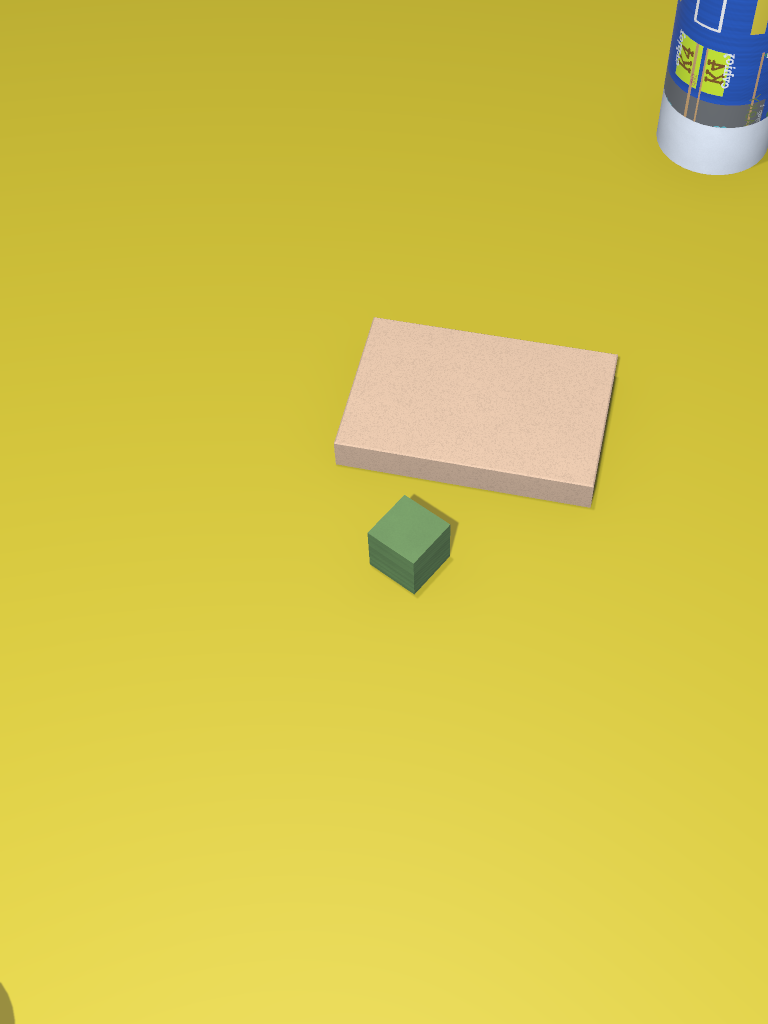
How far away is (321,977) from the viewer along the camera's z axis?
65.2 centimetres

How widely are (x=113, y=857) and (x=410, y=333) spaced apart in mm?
350

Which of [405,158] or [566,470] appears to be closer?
[566,470]

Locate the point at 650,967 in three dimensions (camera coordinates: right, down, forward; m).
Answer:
(0.123, 0.210, 0.650)

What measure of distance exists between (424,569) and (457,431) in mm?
90

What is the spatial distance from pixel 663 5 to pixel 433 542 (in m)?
0.527

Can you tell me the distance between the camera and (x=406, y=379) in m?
0.825

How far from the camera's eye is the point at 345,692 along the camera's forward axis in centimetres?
73.5

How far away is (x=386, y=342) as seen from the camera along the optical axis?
0.841m

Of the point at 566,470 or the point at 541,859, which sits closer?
the point at 541,859

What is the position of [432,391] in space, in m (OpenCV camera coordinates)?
(0.028, -0.070, 0.819)

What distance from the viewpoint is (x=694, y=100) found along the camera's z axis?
903 mm

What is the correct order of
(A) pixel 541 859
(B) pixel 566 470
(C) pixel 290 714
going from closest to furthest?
(A) pixel 541 859
(C) pixel 290 714
(B) pixel 566 470

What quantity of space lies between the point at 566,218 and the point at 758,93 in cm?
14.2

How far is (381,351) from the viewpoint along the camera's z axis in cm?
83.7

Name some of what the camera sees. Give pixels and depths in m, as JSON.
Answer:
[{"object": "cube", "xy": [409, 544], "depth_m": 0.748}]

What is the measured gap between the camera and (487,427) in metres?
0.803

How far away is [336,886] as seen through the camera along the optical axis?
0.676 meters
